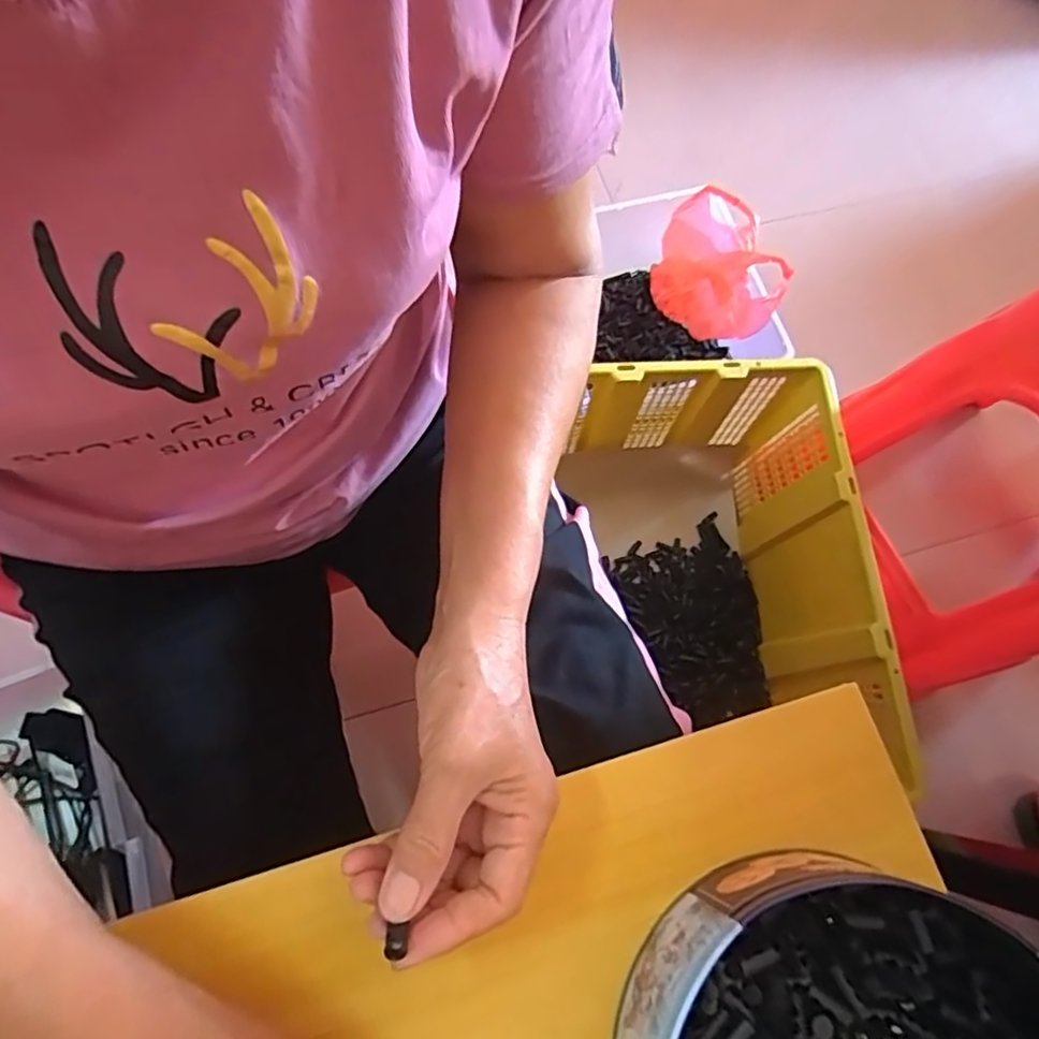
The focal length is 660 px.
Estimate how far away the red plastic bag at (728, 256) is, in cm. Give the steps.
Opposite edges: (664, 229), (774, 311)
Real size ≈ 20.2 cm
Apparent size = √((774 − 664)² + (311 − 229)²) = 137 px
Distance from the camera = focal length × real size / apparent size = 660 × 20.2 / 137 = 97.3 cm
